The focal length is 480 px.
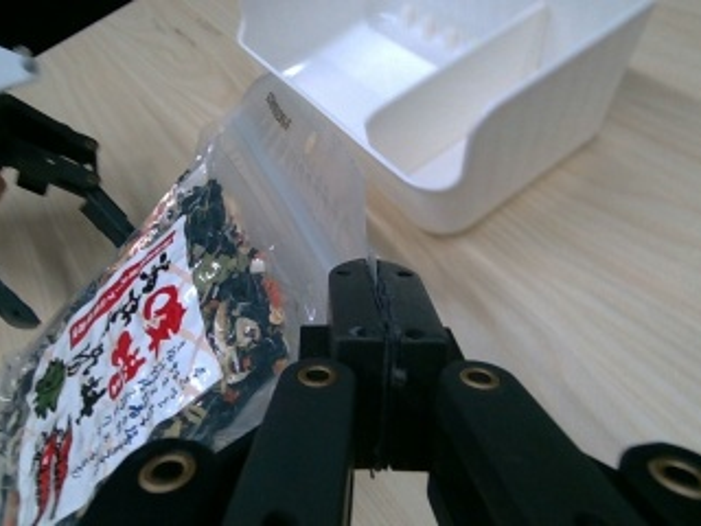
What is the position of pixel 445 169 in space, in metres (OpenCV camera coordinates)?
(0.058, -0.057, 0.294)

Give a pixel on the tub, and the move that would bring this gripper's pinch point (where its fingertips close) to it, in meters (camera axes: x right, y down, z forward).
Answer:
(515, 141), offset (0.073, -0.062, 0.108)

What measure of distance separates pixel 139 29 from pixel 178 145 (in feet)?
0.695

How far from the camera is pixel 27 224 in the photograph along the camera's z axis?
0.349 metres

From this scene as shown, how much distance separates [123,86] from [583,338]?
1.402ft

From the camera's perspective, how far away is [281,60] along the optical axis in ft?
1.202

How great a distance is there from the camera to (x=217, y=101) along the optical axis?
0.384 m

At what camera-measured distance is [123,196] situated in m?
0.344

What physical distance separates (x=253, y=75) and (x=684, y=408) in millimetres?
363

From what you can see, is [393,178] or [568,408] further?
[393,178]

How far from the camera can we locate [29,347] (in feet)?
0.875

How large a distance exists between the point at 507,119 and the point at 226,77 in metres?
0.281

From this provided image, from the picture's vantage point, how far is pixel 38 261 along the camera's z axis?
0.325 m

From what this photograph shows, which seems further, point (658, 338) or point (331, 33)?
point (331, 33)

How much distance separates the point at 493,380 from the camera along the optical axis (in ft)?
0.238

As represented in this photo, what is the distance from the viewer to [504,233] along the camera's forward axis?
0.264m

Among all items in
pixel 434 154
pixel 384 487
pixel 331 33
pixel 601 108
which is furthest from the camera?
pixel 331 33

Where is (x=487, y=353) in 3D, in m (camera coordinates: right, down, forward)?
(0.064, 0.043, 0.229)
